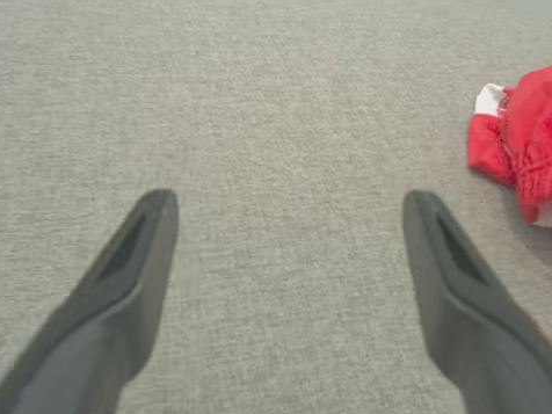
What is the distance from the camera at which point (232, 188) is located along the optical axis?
0.699 feet

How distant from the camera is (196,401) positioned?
0.520ft

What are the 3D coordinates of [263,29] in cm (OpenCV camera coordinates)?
(-0.7, -9.6, 30.2)

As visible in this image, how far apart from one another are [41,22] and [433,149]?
0.650 ft

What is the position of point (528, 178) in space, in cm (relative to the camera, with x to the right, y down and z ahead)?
(9.3, -1.1, 21.0)

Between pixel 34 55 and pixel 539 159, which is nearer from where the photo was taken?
pixel 539 159

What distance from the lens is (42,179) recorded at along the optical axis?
20.2 cm

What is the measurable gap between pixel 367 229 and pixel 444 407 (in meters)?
0.07

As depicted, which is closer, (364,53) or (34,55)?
(34,55)

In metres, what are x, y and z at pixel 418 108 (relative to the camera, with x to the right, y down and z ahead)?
(0.067, -0.047, 0.269)

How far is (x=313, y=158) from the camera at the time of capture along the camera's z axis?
0.23 m

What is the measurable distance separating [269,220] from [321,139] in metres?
0.05

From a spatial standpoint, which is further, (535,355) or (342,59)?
(342,59)

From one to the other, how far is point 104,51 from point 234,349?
16.3 cm

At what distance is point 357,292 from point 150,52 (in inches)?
6.13

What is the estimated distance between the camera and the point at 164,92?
0.25 meters

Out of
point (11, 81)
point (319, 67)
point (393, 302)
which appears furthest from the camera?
point (319, 67)

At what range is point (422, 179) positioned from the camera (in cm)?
23.4

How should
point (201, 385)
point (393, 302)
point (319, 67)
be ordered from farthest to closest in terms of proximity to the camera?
point (319, 67) > point (393, 302) > point (201, 385)

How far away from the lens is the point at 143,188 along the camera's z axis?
20.6 centimetres

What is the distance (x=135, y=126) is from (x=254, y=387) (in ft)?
0.38

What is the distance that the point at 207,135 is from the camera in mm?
231

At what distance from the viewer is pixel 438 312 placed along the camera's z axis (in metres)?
0.09
